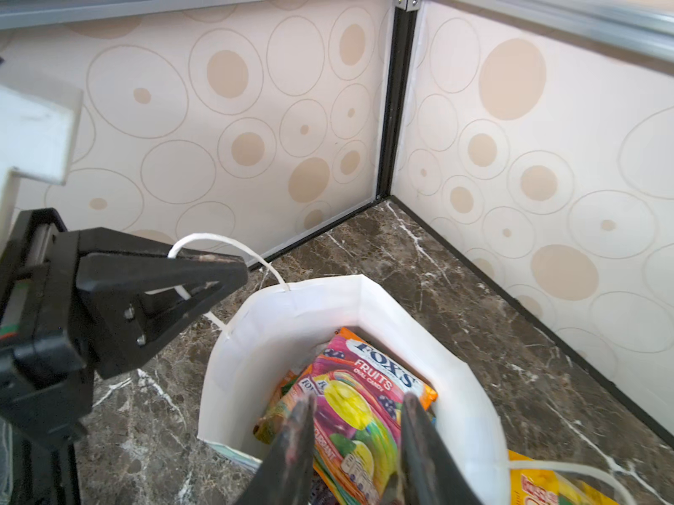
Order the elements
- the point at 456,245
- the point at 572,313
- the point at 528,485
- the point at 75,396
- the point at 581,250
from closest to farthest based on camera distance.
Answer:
the point at 75,396, the point at 528,485, the point at 581,250, the point at 572,313, the point at 456,245

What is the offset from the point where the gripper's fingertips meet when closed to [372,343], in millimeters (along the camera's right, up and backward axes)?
(39, -56, -253)

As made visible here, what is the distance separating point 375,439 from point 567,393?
40.2cm

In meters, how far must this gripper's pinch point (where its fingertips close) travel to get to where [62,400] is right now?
0.124

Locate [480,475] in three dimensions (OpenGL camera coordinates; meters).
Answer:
(0.107, -0.155, -0.204)

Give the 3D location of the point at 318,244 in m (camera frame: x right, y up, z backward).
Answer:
(-0.040, 0.017, -0.648)

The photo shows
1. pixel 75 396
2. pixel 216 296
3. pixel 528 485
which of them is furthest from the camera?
pixel 528 485

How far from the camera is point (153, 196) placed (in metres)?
0.463

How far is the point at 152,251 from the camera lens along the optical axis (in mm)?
166

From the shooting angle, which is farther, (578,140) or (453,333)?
(453,333)

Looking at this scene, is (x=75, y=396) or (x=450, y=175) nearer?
(x=75, y=396)

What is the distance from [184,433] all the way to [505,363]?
0.525m

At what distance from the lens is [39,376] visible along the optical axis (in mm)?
118

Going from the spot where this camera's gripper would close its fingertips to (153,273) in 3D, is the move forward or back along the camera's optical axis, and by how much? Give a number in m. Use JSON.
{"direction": "forward", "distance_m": 0.059}

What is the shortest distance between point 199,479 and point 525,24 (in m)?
0.734

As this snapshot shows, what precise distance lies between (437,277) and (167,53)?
0.555 metres

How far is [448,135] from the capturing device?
54.9 cm

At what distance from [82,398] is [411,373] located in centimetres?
27.9

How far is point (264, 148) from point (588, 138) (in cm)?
50.3

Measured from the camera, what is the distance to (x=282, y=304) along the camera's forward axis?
279mm

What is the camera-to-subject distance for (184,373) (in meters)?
0.486

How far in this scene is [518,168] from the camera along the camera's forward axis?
0.461m

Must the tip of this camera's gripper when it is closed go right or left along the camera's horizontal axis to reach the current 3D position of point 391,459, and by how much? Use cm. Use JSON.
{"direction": "right", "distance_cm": 4.5}

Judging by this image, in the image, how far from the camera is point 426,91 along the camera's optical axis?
1.804ft

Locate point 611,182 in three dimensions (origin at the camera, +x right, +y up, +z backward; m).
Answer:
(0.380, 0.091, -0.362)

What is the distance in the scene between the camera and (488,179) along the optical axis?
51.9 centimetres

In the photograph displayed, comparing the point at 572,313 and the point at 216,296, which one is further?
the point at 572,313
